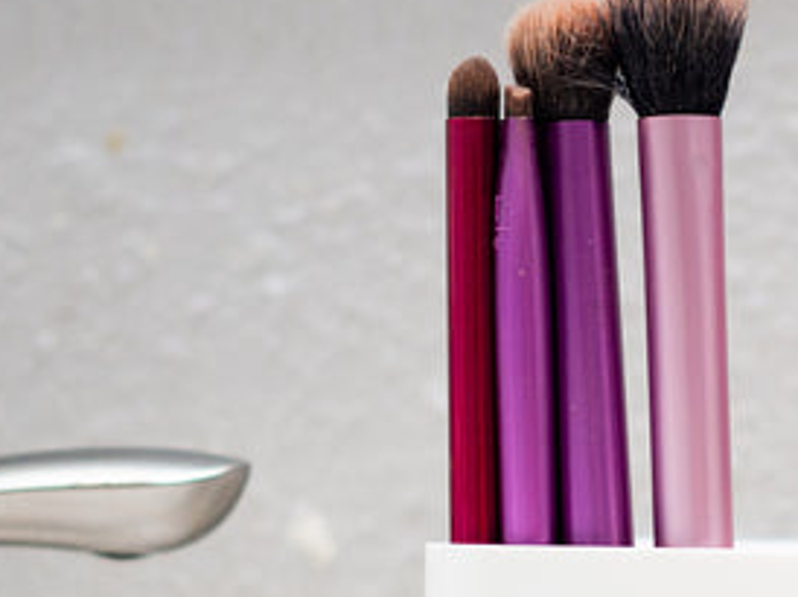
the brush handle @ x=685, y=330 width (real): 0.011 meters
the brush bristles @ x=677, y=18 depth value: 0.448 meters
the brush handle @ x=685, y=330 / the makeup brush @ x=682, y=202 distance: 0.019 meters
